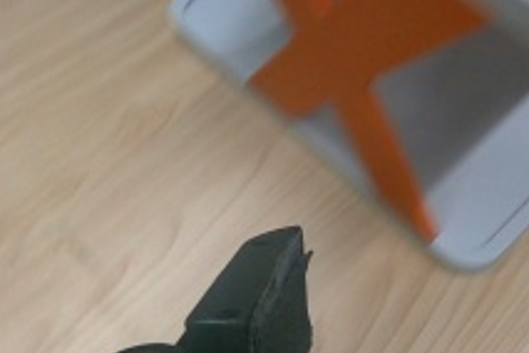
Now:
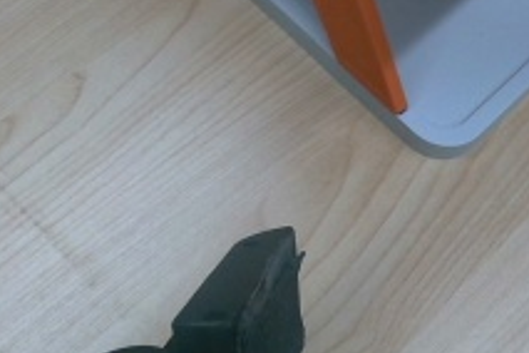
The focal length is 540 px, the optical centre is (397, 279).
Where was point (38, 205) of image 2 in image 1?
[145, 328]
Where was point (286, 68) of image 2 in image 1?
[337, 204]
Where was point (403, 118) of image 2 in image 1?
[434, 243]
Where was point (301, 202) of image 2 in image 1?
[351, 317]
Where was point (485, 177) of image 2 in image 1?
[507, 288]
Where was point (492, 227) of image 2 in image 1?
[514, 332]
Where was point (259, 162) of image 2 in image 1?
[316, 285]
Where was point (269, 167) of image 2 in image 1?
[324, 289]
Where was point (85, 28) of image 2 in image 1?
[181, 183]
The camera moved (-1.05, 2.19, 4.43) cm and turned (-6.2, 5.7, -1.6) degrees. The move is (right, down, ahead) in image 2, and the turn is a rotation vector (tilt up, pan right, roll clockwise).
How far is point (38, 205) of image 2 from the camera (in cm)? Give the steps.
Match in image 1: (145, 328)
Lens distortion: small
With the camera's turn undone = (145, 328) rotated by (6.2, -5.7, 1.6) degrees = (77, 262)
Parallax in y = 262 - 205 = 57 px
Pixels from centre = 262 - 279 = -17 px
Depth = (focal length * move down - pixels from centre * move ahead) / parallax = (540 * 2.19 - (-17) * 4.43) / 57 = (1182.6 - (-75.31)) / 57 = 1257.91 / 57 = 22.1 cm
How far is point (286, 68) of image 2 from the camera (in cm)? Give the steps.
Match in image 1: (337, 204)
Lens distortion: small
With the camera's turn undone = (337, 204) rotated by (6.2, -5.7, 1.6) degrees = (283, 139)
Parallax in y = 139 - 68 = 71 px
Pixels from centre = 139 - 279 = -140 px
Depth = (focal length * move down - pixels from centre * move ahead) / parallax = (540 * 2.19 - (-140) * 4.43) / 71 = (1182.6 - (-620.2)) / 71 = 1802.8 / 71 = 25.4 cm
